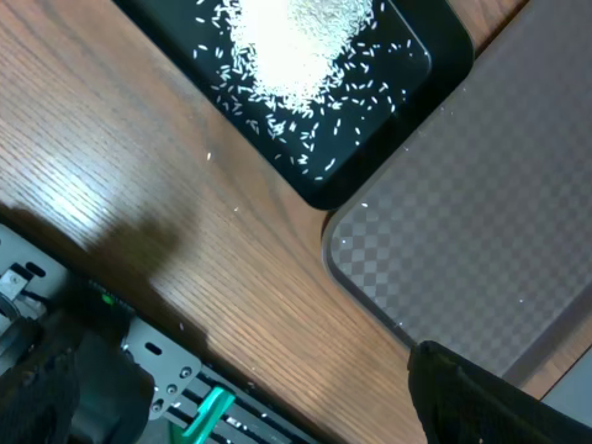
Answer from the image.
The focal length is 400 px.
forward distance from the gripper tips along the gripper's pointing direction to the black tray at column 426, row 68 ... 0.31 m.
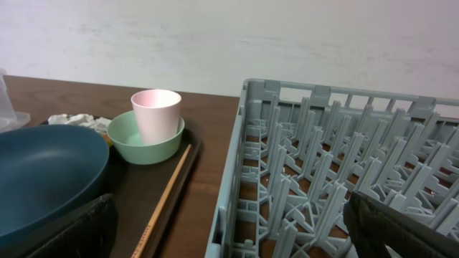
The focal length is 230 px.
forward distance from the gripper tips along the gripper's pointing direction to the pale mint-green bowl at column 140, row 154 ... 0.22 m.
